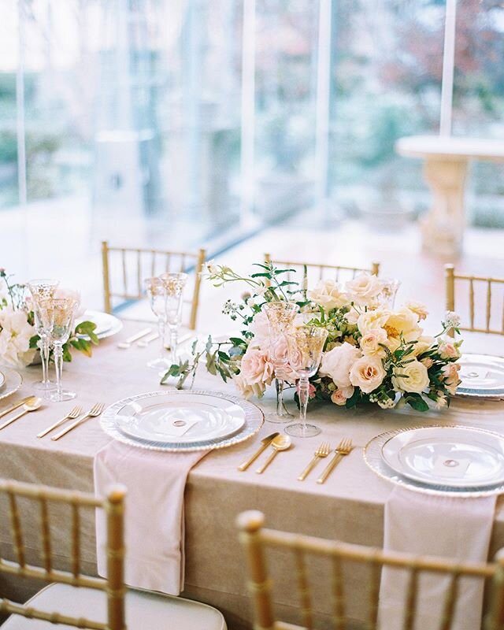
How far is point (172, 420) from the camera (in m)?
1.740
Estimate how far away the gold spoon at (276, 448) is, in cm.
168.8
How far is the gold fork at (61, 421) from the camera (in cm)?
183.4
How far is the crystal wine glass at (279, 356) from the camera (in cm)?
175.4
